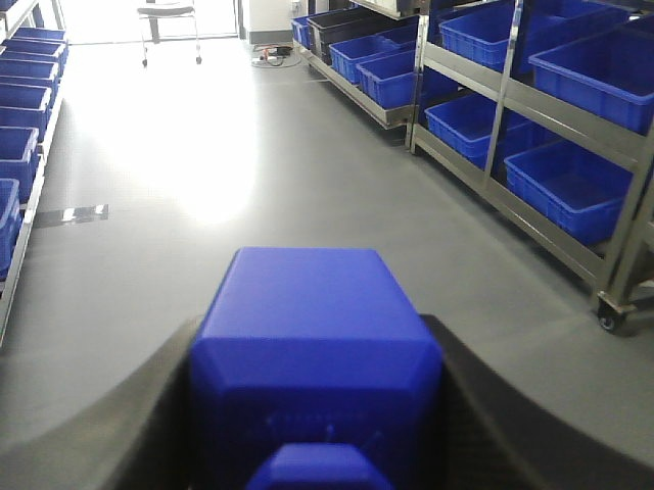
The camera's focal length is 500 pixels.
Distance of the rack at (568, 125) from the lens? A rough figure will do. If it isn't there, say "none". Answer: approx. 1.6 metres
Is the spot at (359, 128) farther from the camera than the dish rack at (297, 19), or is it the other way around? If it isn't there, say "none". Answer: none
